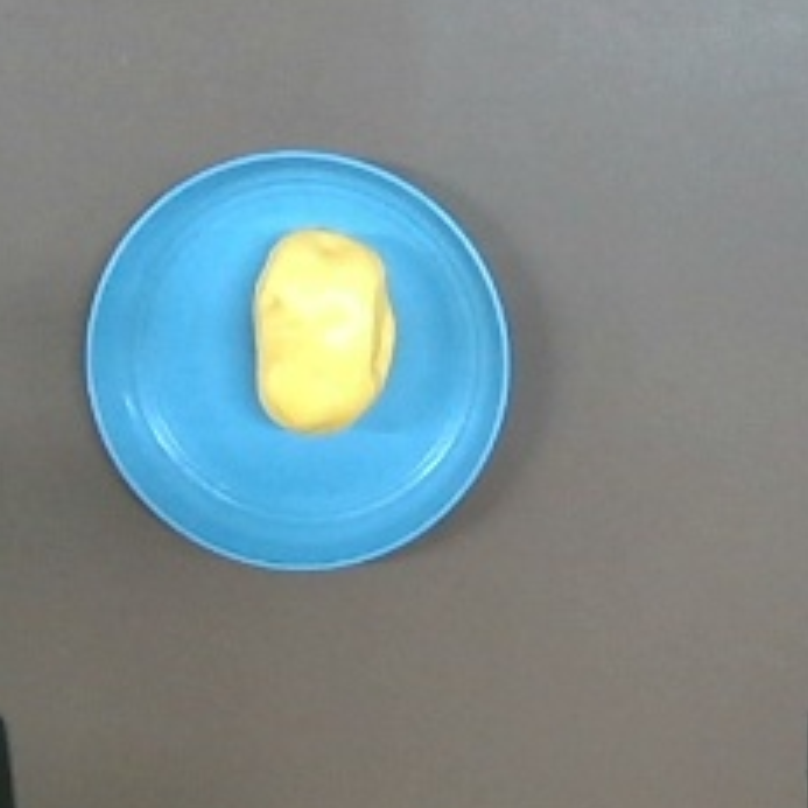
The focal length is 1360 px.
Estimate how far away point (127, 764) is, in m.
0.67
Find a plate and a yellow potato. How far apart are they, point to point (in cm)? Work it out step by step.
Plate: at (257, 491), depth ≈ 65.1 cm
Yellow potato: at (327, 327), depth ≈ 60.3 cm
Difference across the image ≈ 9.1 cm
Depth difference = 65.1 − 60.3 = 4.8 cm
Distance = √(difference across the image² + depth difference²) = √(9.1² + 4.8²) = 10.3 cm
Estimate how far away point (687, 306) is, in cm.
64.5
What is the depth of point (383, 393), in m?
0.65
